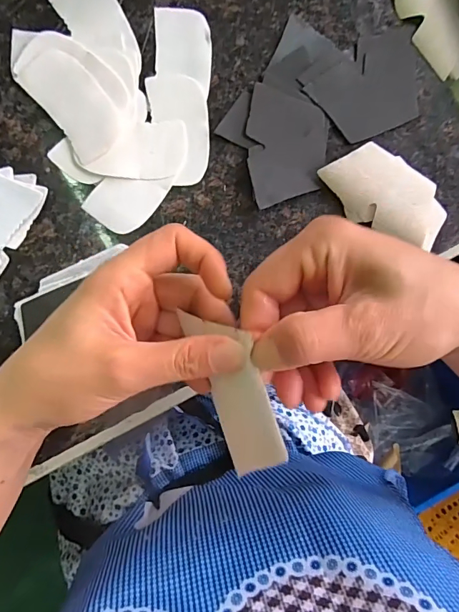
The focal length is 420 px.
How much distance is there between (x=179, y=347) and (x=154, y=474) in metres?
0.232

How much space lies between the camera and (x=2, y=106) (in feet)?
1.048

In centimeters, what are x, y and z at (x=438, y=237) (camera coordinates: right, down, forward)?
(17.6, -5.8, 35.0)

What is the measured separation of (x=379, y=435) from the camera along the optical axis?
793 mm

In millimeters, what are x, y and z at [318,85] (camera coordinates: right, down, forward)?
(72, -179, 337)

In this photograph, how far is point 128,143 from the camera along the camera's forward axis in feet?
1.056

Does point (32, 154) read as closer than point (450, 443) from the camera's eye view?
Yes

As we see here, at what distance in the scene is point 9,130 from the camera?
0.320m

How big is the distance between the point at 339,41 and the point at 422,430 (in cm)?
68.9

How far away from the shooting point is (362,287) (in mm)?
191

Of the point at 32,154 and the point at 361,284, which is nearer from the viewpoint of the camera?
the point at 361,284

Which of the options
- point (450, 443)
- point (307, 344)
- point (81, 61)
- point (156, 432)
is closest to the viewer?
point (307, 344)

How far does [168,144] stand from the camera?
32.6 centimetres

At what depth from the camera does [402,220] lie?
33.3 cm

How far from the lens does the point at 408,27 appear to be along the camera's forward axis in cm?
34.3

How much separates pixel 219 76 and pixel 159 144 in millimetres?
75

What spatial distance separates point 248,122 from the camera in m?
0.333

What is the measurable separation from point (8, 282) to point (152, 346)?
0.609ft

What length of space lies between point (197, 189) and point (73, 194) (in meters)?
0.097

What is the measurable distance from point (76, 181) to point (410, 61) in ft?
0.953

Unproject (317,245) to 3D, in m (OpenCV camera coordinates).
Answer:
(0.041, -0.028, 0.193)

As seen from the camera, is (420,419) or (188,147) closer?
(188,147)

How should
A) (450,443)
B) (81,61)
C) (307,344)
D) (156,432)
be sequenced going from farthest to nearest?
(450,443) > (156,432) > (81,61) > (307,344)
